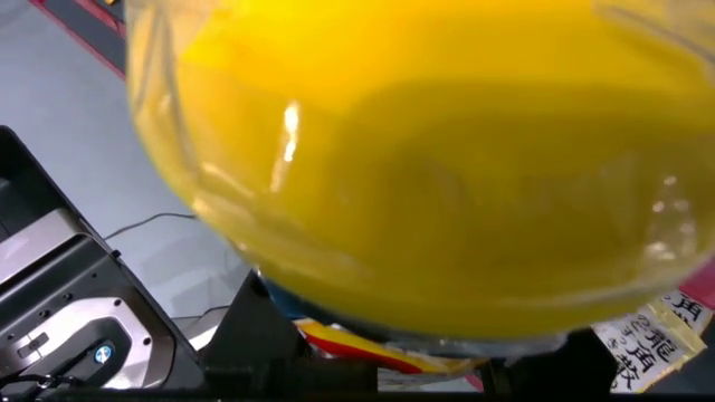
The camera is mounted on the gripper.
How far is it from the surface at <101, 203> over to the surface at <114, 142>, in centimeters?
Going straight from the surface at <101, 203> to the surface at <114, 142> covers 27.1 cm.
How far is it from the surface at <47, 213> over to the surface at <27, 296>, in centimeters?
Going straight from the surface at <47, 213> to the surface at <27, 296> covers 9.9 cm.
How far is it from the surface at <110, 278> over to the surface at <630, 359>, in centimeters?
Going straight from the surface at <110, 278> to the surface at <630, 359> covers 74.6 cm.
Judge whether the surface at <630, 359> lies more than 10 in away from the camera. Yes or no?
yes
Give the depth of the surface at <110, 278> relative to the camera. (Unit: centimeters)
The distance between the lens and the surface at <110, 278> is 42.5 cm.
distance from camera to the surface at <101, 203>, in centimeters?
The camera is separated from the surface at <101, 203> by 139.2 cm.
